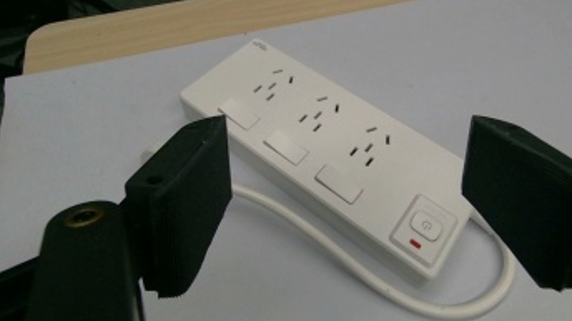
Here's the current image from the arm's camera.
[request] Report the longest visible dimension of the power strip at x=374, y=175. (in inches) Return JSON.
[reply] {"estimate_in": 8.3}
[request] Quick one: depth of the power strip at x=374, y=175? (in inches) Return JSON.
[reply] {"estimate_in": 9.2}
